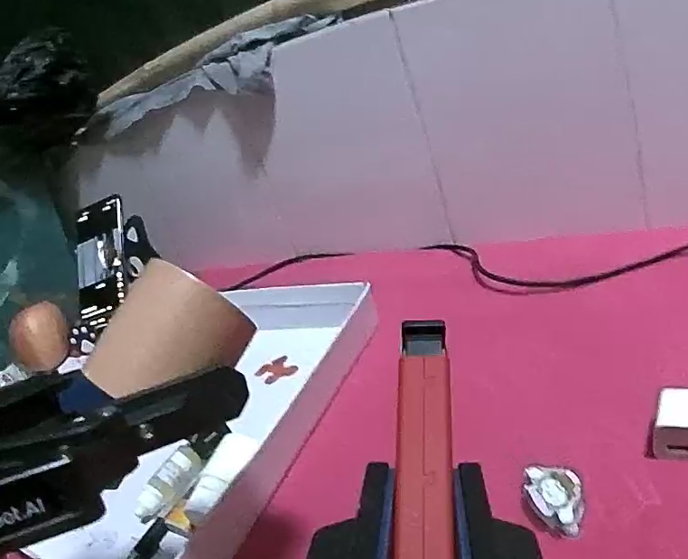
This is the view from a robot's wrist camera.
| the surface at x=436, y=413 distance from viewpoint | 11.8 cm. |
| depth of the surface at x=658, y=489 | 22.8 cm. |
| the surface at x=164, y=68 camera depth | 63.9 cm. |
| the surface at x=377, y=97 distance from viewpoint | 52.6 cm. |
